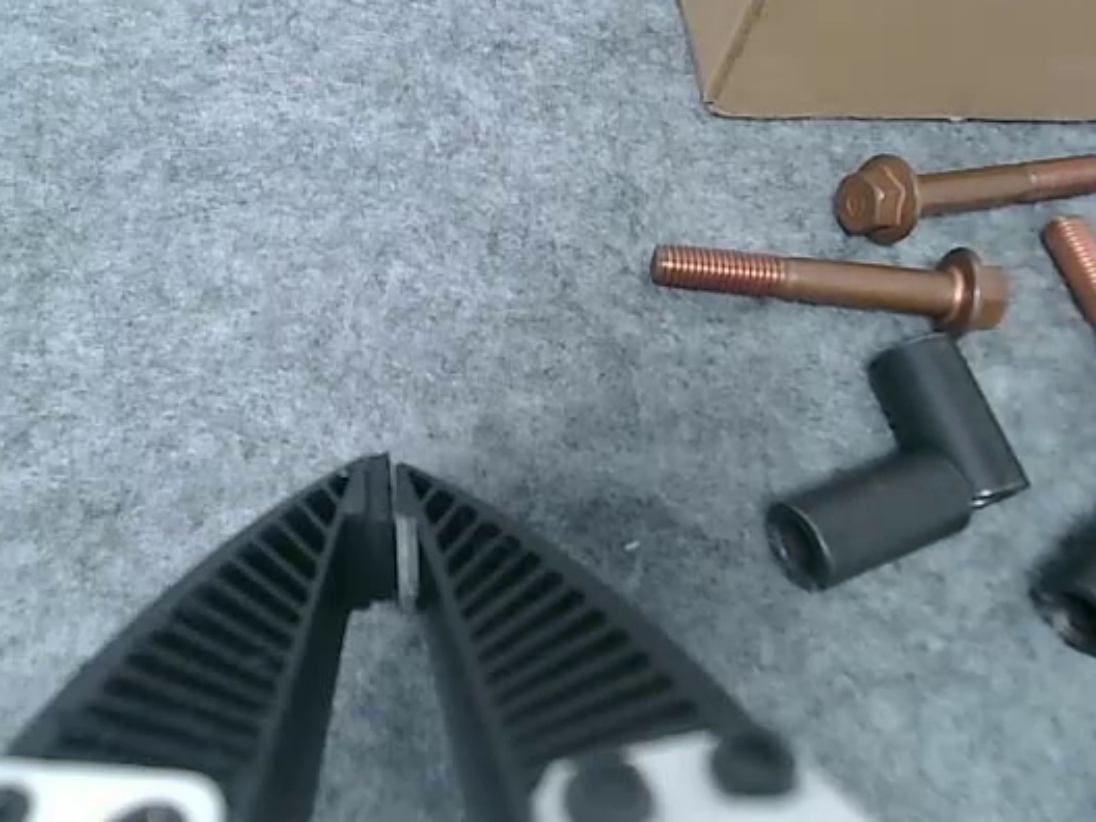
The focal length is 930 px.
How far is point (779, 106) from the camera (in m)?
0.24
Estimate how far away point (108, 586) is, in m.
0.17
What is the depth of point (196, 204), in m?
0.21
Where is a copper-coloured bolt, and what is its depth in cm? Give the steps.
Position in the image: (962, 293)
Opposite edges: (662, 286), (1007, 291)
Apparent size = sqrt((1007 - 662)^2 + (291 - 286)^2) = 345 px
Physical size: about 7.3 cm
Depth = focal length * physical size / apparent size = 930 * 7.3 / 345 = 19.7 cm
